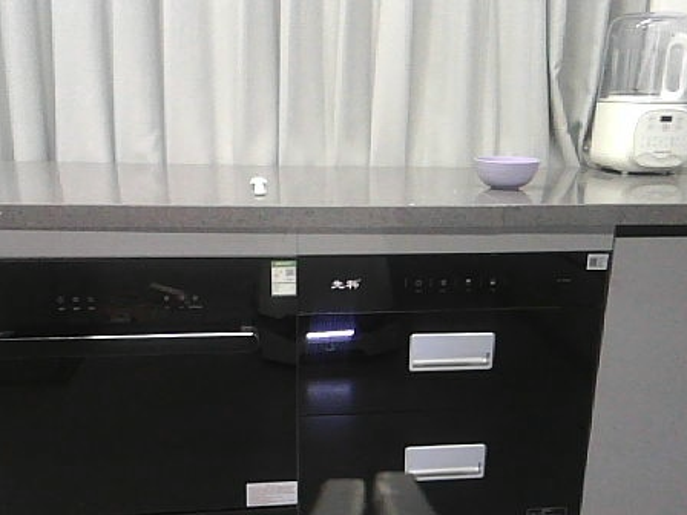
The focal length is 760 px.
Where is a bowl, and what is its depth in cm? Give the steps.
Position in the image: (500, 172)
Endpoints: (477, 173), (535, 173)
Size in pixels = 535 - 477 = 58 px
True size: about 11.3 cm
Distance = focal length * true size / size in pixels = 760 * 11.3 / 58 = 148.1 cm
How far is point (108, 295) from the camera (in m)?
1.311
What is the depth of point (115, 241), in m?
1.282
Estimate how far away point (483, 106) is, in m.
1.920
